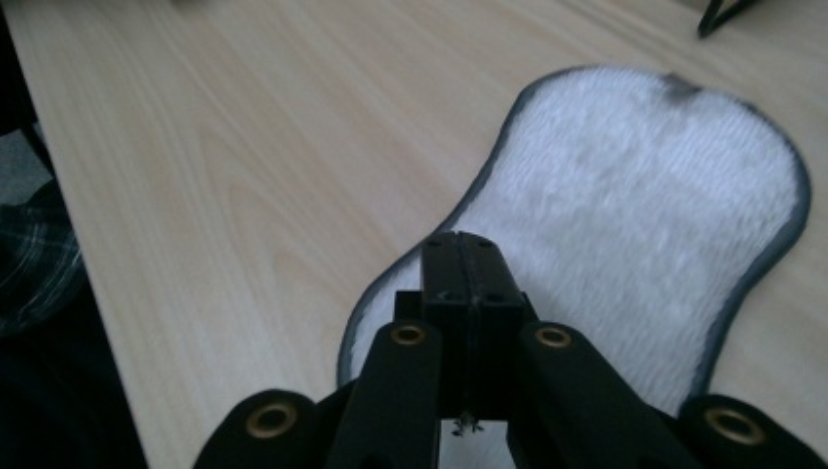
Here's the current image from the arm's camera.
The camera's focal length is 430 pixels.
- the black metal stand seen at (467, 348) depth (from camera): 9.5 cm
